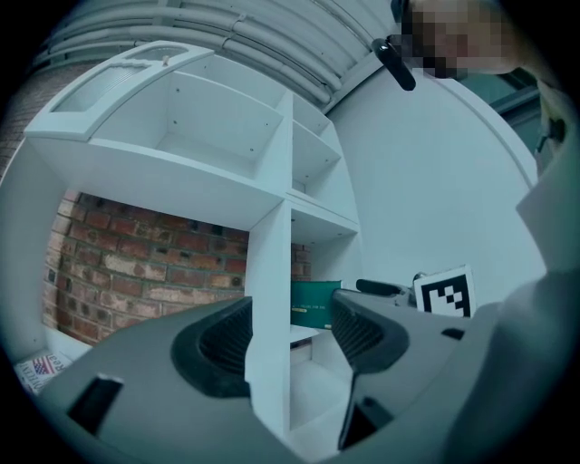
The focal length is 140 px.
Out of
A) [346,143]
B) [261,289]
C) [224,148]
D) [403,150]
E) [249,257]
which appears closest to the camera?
[261,289]

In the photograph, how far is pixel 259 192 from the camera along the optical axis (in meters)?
0.246

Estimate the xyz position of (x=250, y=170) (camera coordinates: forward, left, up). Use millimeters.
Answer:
(507, 161, 245)

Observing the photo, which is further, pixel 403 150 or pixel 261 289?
pixel 403 150

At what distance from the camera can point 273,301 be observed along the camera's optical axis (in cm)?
22.6

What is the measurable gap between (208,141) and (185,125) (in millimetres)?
106

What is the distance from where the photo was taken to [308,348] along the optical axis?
43.9 centimetres

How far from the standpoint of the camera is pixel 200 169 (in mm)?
181

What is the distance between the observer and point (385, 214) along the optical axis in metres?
0.615

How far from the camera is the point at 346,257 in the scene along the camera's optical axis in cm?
41.6

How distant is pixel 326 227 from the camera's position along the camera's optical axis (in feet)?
1.195

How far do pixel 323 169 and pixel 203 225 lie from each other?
53.9 cm

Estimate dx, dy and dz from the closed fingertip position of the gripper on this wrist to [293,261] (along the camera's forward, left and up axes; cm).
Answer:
(48.6, -0.1, -7.6)

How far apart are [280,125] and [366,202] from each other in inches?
23.82

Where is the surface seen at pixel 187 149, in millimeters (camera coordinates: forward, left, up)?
(374, 369, 292)

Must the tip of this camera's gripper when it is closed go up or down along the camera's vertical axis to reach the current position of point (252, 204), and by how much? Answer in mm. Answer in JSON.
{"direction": "up", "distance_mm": 113}

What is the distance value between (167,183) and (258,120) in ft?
1.135

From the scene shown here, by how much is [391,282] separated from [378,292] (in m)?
0.435

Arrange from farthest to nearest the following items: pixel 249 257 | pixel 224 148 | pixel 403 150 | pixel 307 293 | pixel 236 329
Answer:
pixel 403 150 > pixel 224 148 > pixel 249 257 > pixel 307 293 > pixel 236 329

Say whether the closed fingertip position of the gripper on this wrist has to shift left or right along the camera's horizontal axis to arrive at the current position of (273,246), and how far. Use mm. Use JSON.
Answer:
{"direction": "left", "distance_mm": 43}

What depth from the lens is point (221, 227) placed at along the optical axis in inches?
18.06

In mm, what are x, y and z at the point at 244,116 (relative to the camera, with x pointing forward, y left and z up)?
(347, 149, 370)

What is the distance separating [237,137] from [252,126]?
0.237 ft

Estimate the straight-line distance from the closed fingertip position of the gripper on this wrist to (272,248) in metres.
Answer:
0.167

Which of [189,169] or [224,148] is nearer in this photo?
[189,169]

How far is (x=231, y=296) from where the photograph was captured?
42.0 cm
